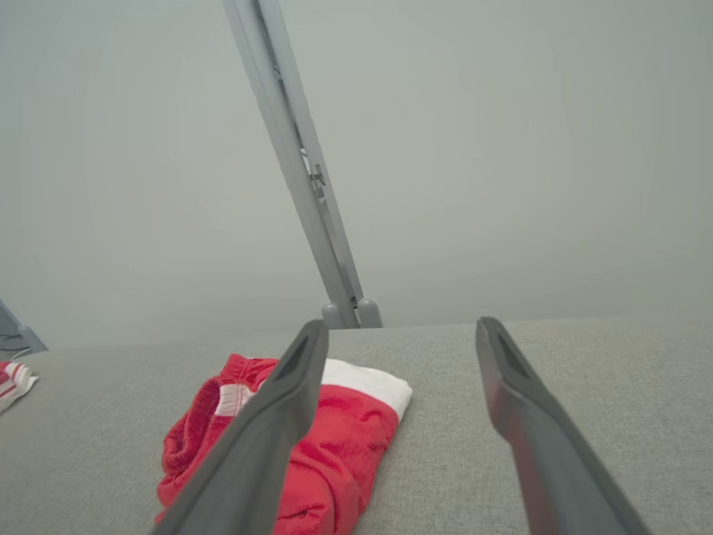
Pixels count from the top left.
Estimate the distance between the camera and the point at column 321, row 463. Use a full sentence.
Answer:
Relative to the camera, the point at column 321, row 463 sits at a depth of 0.202 m.
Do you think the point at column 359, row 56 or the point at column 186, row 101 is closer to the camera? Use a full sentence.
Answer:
Between the point at column 359, row 56 and the point at column 186, row 101, the lens is nearest to the point at column 359, row 56.
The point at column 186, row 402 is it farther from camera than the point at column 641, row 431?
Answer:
yes
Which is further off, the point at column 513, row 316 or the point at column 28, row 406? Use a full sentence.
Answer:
Between the point at column 513, row 316 and the point at column 28, row 406, the more distant from the lens is the point at column 513, row 316.
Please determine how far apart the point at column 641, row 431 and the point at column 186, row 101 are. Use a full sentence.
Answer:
Taking depth into account, the point at column 641, row 431 and the point at column 186, row 101 are 0.707 m apart.
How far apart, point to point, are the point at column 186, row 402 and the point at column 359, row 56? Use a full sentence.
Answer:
Measured in 3D, the distance from the point at column 186, row 402 to the point at column 359, row 56 is 0.474 m.
